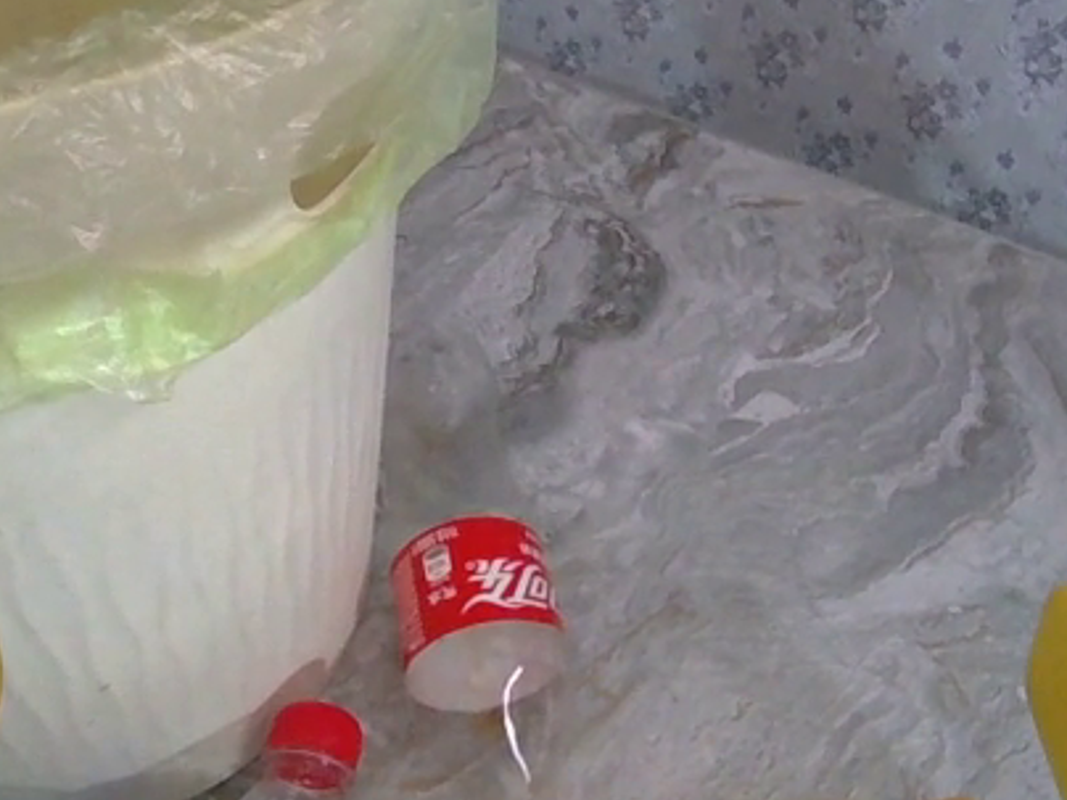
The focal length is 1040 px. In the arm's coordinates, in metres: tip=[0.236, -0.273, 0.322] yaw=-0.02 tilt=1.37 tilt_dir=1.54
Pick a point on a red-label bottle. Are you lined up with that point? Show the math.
Red-label bottle: at (476, 603)
Spot straight below the gripper: below the picture
Offset right in the picture ≈ 0.000 m
Offset up in the picture ≈ 0.168 m
Picture right, in the arm's axes = (cos(yaw), sin(yaw)) = (cos(-0.02), sin(-0.02)) = (1.000, -0.020)
Picture up, in the arm's axes = (-sin(yaw), cos(yaw)) = (0.020, 1.000)
Move = offset right × picture right + offset up × picture up = 0.000 × (1.000, -0.020) + 0.168 × (0.020, 1.000) = (0.003, 0.168) m
Goal = tip + move = (0.236, -0.273) + (0.003, 0.168) = (0.239, -0.105) m
Distance to move = √(0.003² + 0.168²) = 0.168 m
Lined up (within 0.02 m)? 0.168 ≥ 0.02, so no
